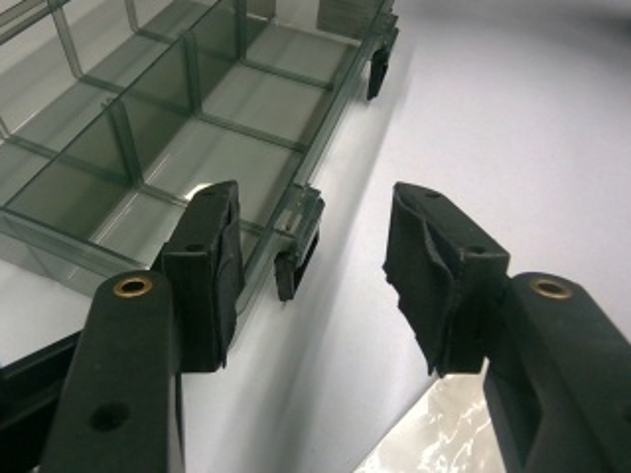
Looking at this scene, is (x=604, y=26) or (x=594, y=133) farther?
(x=604, y=26)

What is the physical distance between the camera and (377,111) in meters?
0.215

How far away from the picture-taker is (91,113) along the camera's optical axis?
183mm

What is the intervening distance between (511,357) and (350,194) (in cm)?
11.3

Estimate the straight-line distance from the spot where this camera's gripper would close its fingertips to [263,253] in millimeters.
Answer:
14

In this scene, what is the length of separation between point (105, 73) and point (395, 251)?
17.4 cm

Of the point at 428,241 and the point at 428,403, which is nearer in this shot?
the point at 428,241

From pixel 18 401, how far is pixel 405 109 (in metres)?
0.204

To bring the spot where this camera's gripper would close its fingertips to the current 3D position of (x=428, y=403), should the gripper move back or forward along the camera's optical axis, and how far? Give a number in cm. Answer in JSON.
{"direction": "forward", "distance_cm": 2.2}

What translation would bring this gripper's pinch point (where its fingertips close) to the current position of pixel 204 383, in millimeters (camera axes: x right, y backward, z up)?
(-30, -17, -48)

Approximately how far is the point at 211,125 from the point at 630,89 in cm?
24.4

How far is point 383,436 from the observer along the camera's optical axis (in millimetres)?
123

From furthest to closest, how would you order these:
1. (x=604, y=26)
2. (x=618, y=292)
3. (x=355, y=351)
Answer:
(x=604, y=26)
(x=618, y=292)
(x=355, y=351)

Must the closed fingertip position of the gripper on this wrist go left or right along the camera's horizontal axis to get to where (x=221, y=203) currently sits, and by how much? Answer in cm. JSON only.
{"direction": "left", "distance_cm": 1.8}

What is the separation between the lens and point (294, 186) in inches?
4.77

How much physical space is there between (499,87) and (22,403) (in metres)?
0.258

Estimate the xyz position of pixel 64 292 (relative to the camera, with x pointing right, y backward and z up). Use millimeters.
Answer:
(-82, -134, -18)

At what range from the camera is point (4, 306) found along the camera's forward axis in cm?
12.8

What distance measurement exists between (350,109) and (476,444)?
0.154m

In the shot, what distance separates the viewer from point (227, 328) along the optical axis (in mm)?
86

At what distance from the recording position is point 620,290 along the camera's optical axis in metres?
0.169

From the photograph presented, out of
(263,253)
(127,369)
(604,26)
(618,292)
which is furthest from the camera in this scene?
(604,26)

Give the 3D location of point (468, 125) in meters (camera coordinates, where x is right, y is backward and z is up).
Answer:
(0.076, -0.218, 0.056)

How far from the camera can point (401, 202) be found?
10.1cm

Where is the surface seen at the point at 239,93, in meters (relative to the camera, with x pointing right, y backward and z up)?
(-0.037, -0.205, 0.069)

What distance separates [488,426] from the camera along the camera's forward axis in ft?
0.415
